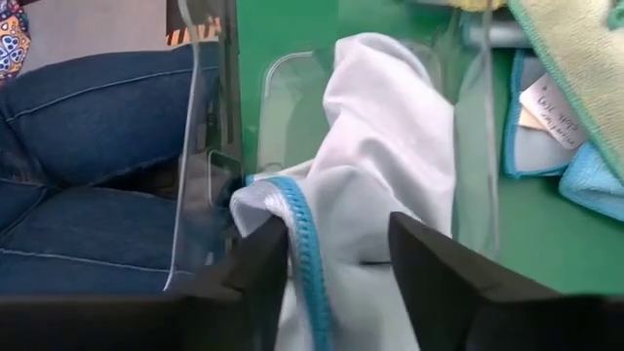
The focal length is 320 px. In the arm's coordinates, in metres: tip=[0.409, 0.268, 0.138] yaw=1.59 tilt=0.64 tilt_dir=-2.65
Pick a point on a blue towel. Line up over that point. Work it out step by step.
Blue towel: at (590, 185)
Going straight down, the gripper lands at: (357, 232)
Error right in the picture ≈ 0.126 m
Error up in the picture ≈ 0.029 m
Picture right, in the arm's axes = (cos(yaw), sin(yaw)) = (cos(1.59), sin(1.59)) = (-0.019, 1.000)
Picture up, in the arm's axes = (-sin(yaw), cos(yaw)) = (-1.000, -0.019)
Move = error right × picture right + error up × picture up = 0.126 × (-0.019, 1.000) + 0.029 × (-1.000, -0.019) = (-0.031, 0.125) m
Target = tip + move = (0.409, 0.268) + (-0.031, 0.125) = (0.378, 0.393) m
Distance to move = √((-0.031)² + 0.125²) = 0.129 m
Lined up to begin with (within 0.02 m)? 0.129 ≥ 0.02, so no
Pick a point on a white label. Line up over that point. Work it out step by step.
White label: at (542, 98)
Going straight down, the gripper lands at: (357, 232)
Error right in the picture ≈ 0.109 m
Error up in the picture ≈ 0.088 m
Picture right, in the arm's axes = (cos(yaw), sin(yaw)) = (cos(1.59), sin(1.59)) = (-0.019, 1.000)
Picture up, in the arm's axes = (-sin(yaw), cos(yaw)) = (-1.000, -0.019)
Move = error right × picture right + error up × picture up = 0.109 × (-0.019, 1.000) + 0.088 × (-1.000, -0.019) = (-0.090, 0.107) m
Target = tip + move = (0.409, 0.268) + (-0.090, 0.107) = (0.319, 0.375) m
Distance to move = √((-0.090)² + 0.107²) = 0.140 m
Lined up to begin with (within 0.02 m)? 0.140 ≥ 0.02, so no
